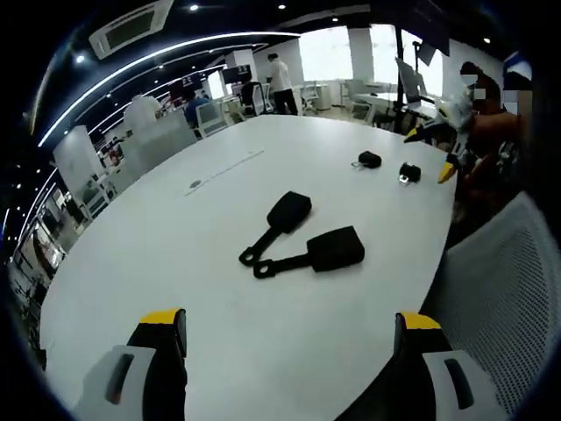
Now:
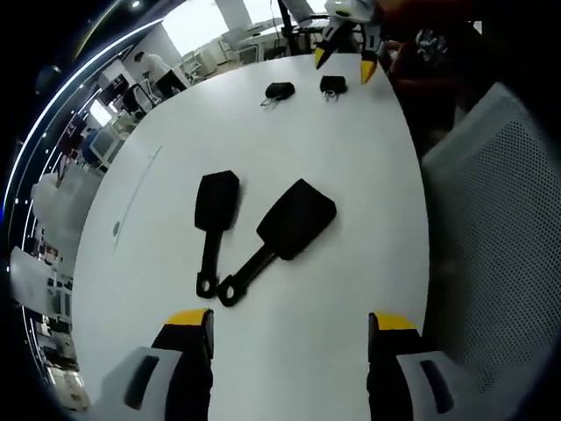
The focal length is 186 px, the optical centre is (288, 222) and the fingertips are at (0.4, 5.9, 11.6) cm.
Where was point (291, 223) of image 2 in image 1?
[332, 247]
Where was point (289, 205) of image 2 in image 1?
[335, 238]
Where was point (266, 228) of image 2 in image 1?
[313, 244]
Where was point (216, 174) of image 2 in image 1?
[299, 195]
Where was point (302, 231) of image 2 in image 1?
[336, 255]
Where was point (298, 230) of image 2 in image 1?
[334, 253]
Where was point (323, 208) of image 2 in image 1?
[356, 250]
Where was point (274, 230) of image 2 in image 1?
[317, 248]
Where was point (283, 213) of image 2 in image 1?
[329, 241]
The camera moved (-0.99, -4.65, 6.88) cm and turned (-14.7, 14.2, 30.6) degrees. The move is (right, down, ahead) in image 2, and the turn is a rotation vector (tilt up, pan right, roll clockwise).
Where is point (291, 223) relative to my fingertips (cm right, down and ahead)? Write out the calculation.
In image 1: (332, 247)
Lens distortion: small
Corrected for the turn = (332, 247) rotated by (14.7, -14.2, -30.6) degrees = (281, 188)
Disparity in y = 188 - 223 = -35 px
Pixels from centre = 188 - 222 = -34 px
Depth = (focal length · move down - pixels from centre · move ahead) / disparity = (186 · (-4.65) - (-34) · 6.88) / (-35) = (-864.9 - (-233.92)) / (-35) = -630.98 / (-35) = 18.0 cm
Right of the camera = (x - centre x) · depth / focal length = (291 - 288) · 18.0 / 186 = 0.3 cm
Down from the camera = (y - centre y) · depth / focal length = (223 - 222) · 18.0 / 186 = 0.1 cm
Offset = (right, down, depth) - fingertips = (0.3, 0.1, 18.0) - (0.4, 5.9, 11.6) = (-0.1, -5.8, 6.4) cm
Between the fingers? no
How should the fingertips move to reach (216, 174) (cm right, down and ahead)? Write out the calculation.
In image 1: (299, 195)
Lens distortion: too large to triangulate
Depth by eye ≈ 21.5 cm
Right of the camera ≈ -8.9 cm
Down from the camera ≈ -6.0 cm
Offset = (right, down, depth) - fingertips = (-8.9, -6.0, 21.5) - (0.4, 5.9, 11.6) = (-9.3, -11.9, 9.9) cm
Between the fingers? no
